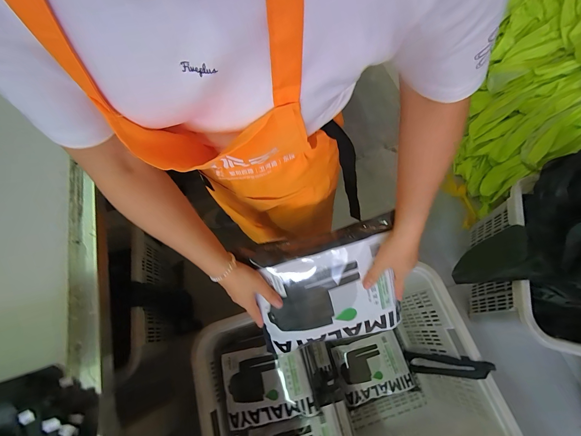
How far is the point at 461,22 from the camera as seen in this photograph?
7.47 inches

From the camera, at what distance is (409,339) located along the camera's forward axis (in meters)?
1.10

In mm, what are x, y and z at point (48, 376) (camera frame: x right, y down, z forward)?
(-360, 236, 395)

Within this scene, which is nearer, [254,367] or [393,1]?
[393,1]

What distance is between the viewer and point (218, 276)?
15.98 inches

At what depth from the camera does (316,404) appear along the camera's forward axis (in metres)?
0.77

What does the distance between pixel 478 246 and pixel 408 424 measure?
28.33 inches

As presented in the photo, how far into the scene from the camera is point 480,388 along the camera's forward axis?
756 mm

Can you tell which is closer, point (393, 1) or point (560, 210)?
point (393, 1)

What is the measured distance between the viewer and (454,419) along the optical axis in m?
0.98

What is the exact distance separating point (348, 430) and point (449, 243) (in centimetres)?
92.7

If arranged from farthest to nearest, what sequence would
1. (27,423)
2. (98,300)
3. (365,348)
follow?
(365,348), (98,300), (27,423)

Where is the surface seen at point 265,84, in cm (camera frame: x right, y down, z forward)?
(-1.9, -10.3, 20.5)

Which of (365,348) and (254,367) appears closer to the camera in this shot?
(254,367)

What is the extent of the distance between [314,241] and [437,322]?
2.271ft

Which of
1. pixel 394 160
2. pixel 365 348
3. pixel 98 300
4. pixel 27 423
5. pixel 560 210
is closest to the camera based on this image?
pixel 27 423

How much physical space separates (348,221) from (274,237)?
0.24 meters

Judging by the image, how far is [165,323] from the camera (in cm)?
109.9

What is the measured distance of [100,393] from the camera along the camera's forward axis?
407mm

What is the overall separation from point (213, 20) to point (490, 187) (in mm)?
1442

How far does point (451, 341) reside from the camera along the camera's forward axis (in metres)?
0.84

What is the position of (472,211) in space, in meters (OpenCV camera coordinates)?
(0.872, -0.033, 1.272)

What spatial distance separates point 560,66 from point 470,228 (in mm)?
713
